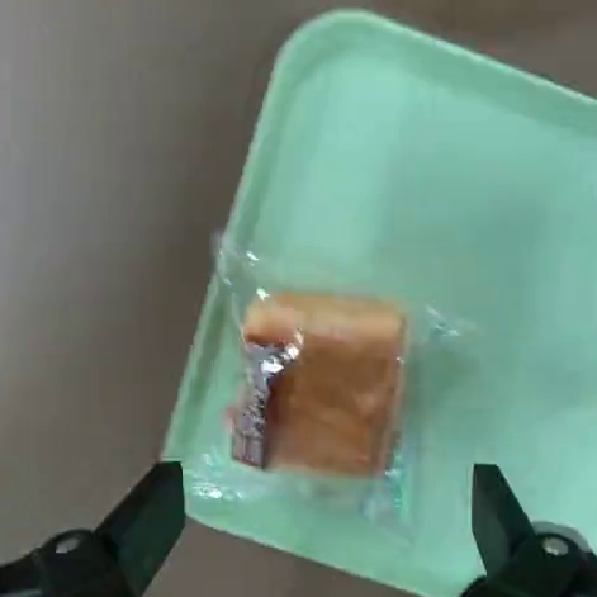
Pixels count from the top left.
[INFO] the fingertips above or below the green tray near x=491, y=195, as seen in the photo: Below.
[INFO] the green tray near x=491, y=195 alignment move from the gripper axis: Right by 7.0 cm, then up by 9.5 cm.
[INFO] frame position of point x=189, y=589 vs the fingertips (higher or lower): Lower.
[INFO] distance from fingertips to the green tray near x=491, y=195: 14.8 cm.
